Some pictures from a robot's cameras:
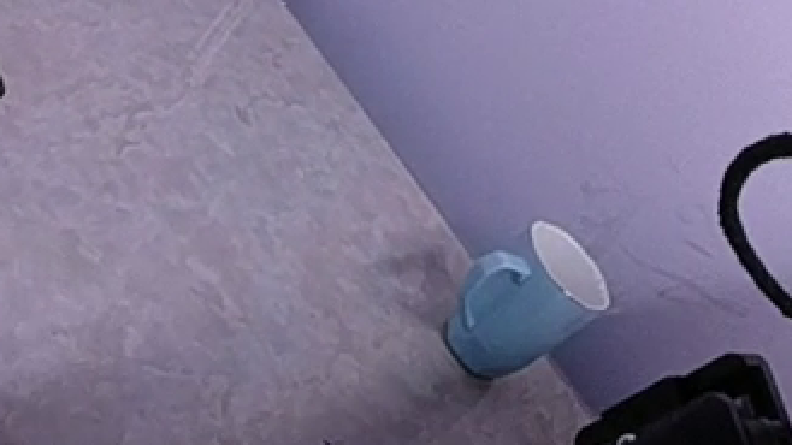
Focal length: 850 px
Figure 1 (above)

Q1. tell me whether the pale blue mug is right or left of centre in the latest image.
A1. right

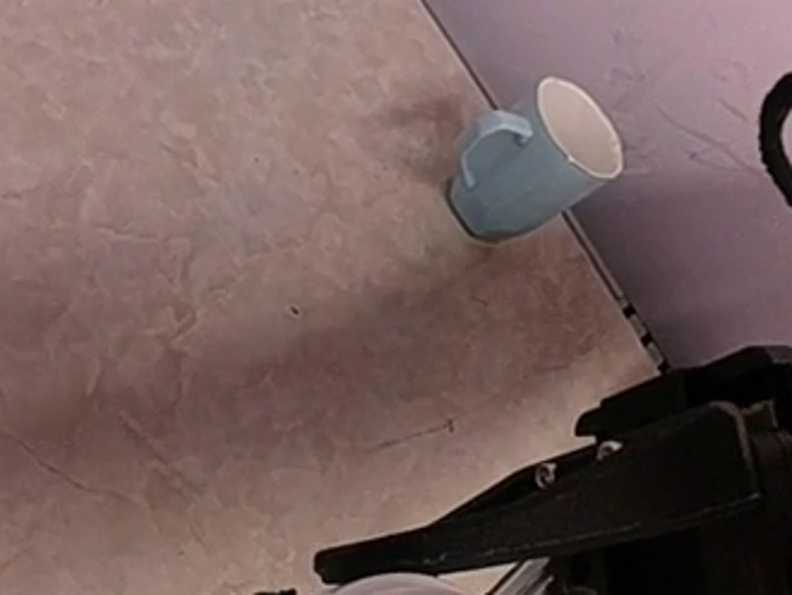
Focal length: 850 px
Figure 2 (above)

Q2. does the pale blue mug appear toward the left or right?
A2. right

